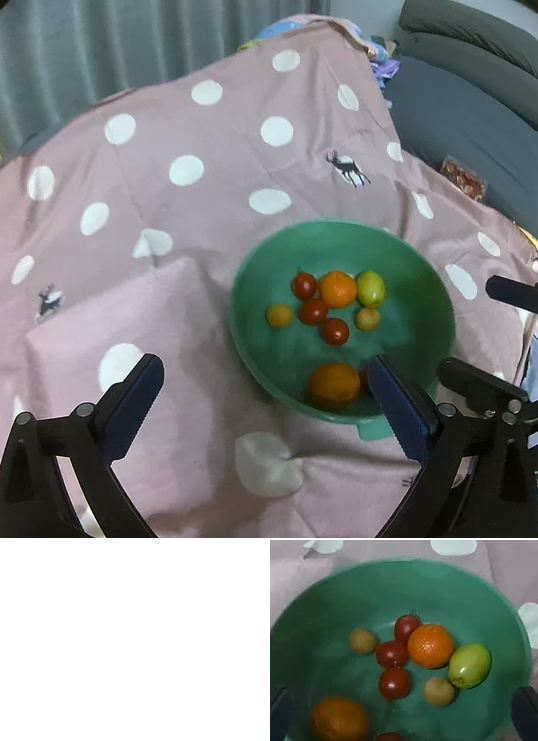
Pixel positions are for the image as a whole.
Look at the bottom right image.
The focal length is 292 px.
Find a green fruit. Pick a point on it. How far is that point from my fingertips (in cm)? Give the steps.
Where the fingertips would meet: at (408, 689), depth ≈ 12.9 cm
Green fruit: at (469, 665), depth ≈ 24.2 cm
Ahead = object depth - fingertip depth = 24.2 - 12.9 = 11.3 cm
Right of the fingertips ≈ 5.4 cm
Down from the fingertips ≈ 1.2 cm
Distance = √(ahead² + right² + down²) = √(11.3² + 5.4² + 1.2²) = 12.6 cm
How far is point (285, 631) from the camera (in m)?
0.24
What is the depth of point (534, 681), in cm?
26.1
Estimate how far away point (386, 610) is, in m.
0.31
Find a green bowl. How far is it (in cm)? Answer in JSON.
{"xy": [314, 627], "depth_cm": 27.2}
